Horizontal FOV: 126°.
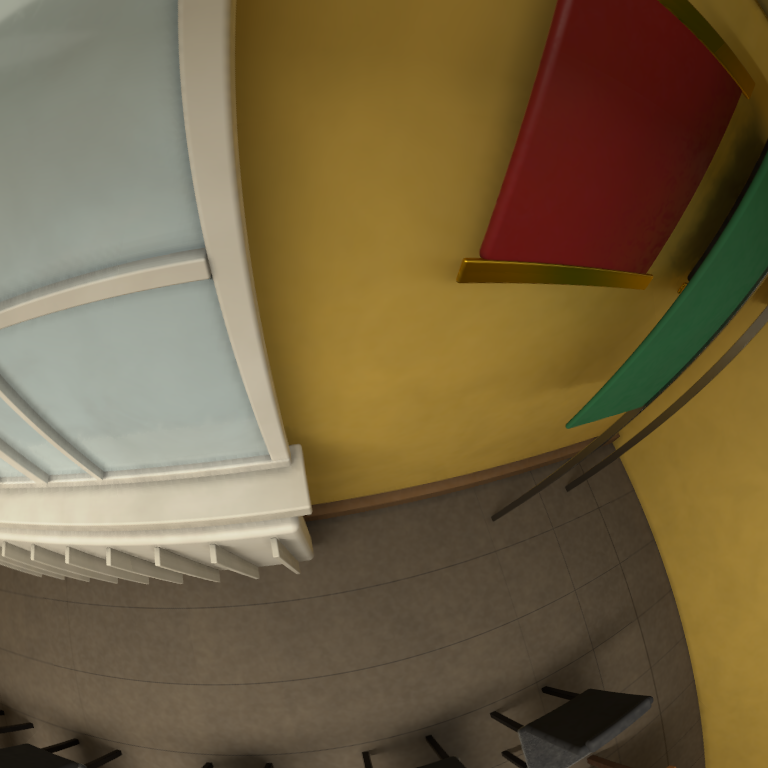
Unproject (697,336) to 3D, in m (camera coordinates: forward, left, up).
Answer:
(0.664, -0.839, 0.127)

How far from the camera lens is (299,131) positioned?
1.465 ft

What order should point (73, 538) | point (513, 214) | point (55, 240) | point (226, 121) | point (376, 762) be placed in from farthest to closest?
point (376, 762) > point (73, 538) > point (513, 214) > point (55, 240) > point (226, 121)

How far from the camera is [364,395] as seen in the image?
113.1cm

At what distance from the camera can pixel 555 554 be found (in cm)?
205.4

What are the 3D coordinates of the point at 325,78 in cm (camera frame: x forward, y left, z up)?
(38.1, 8.8, 46.2)

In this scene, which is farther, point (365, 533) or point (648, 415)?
point (648, 415)

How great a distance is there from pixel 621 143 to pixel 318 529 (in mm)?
2246

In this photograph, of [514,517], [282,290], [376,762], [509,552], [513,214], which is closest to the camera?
[513,214]

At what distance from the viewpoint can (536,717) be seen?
1.347m

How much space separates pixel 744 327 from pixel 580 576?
6.676 ft

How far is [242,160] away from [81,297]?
1.133 ft

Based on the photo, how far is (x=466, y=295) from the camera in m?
0.861

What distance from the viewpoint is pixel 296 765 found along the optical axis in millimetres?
1084

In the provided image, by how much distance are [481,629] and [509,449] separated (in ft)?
3.828

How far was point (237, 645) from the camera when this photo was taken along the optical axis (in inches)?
59.33

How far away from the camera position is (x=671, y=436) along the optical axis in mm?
2029

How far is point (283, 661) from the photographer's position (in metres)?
1.500

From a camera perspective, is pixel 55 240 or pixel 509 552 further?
pixel 509 552

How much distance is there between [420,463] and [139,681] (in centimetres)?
227.4

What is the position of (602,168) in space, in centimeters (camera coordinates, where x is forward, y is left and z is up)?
(47.4, -40.6, 40.0)

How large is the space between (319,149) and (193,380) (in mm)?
530
